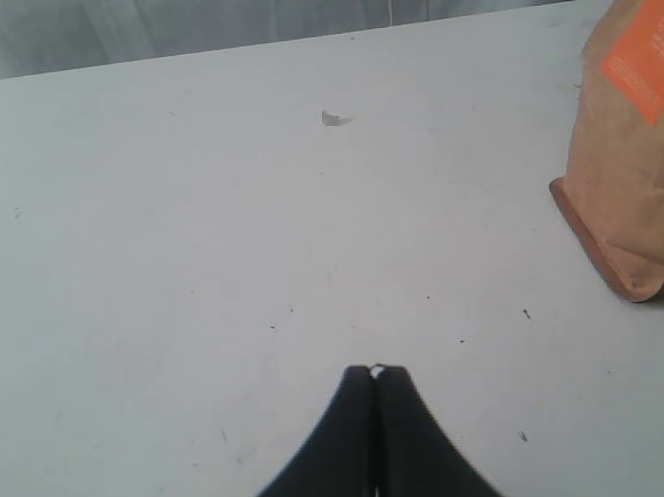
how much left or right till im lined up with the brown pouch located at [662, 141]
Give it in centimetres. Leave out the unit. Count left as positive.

-13

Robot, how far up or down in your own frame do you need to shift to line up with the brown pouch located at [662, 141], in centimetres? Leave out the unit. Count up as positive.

+3

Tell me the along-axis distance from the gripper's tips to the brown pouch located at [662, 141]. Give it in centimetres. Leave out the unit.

17

